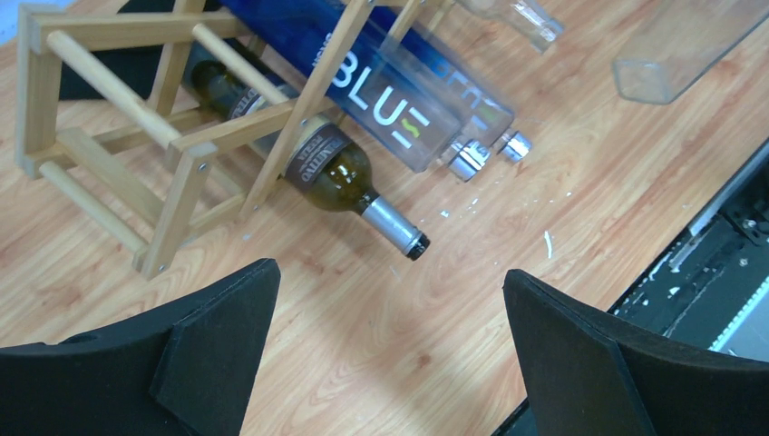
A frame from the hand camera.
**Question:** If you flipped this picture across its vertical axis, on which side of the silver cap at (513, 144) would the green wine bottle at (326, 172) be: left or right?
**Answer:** Right

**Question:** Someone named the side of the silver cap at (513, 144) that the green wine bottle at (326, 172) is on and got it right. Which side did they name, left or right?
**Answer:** Left

